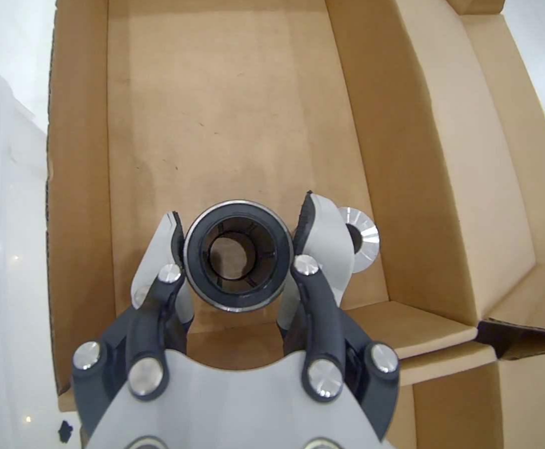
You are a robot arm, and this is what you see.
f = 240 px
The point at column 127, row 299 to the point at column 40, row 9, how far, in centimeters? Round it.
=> 27 centimeters
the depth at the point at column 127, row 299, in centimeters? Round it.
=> 16 centimeters
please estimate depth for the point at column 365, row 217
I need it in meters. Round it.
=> 0.15 meters
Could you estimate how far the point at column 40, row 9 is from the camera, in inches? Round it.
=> 7 inches
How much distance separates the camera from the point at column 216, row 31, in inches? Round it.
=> 8 inches
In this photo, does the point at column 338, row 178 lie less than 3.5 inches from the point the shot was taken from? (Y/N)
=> N
